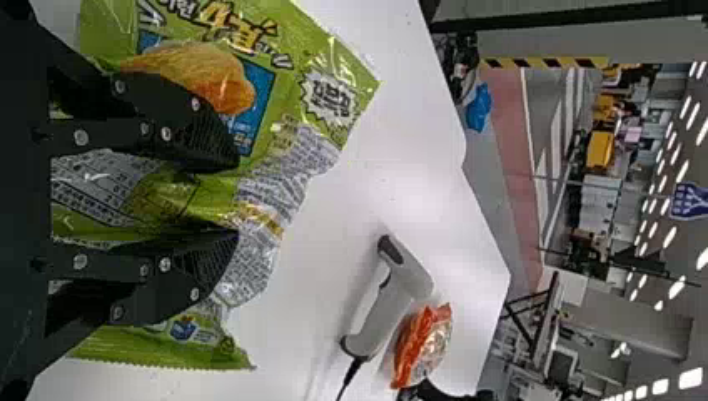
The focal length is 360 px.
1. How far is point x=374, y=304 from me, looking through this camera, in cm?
about 46 centimeters
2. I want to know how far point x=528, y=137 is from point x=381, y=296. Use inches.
about 185 inches
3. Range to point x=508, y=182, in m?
about 4.26 meters
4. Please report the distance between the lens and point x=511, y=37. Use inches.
about 89 inches
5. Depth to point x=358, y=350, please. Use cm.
about 44 centimeters
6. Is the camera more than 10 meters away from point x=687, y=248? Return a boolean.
false
